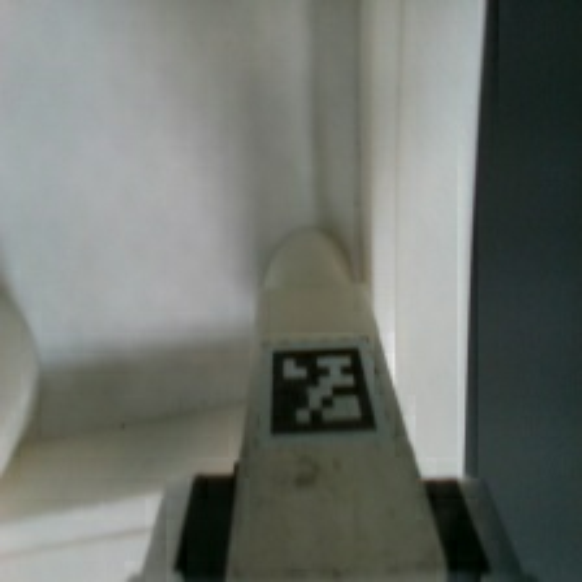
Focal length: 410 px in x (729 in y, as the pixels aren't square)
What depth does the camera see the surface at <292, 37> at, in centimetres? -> Roughly 12.9 cm from the viewpoint.
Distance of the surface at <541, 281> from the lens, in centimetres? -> Estimated at 14.8 cm.
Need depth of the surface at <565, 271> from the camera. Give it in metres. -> The surface at <565, 271> sits about 0.148 m away.
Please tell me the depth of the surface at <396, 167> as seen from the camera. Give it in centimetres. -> It's 11.2 cm away.
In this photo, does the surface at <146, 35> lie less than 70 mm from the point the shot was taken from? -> No.
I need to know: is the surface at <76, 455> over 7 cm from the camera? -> Yes.
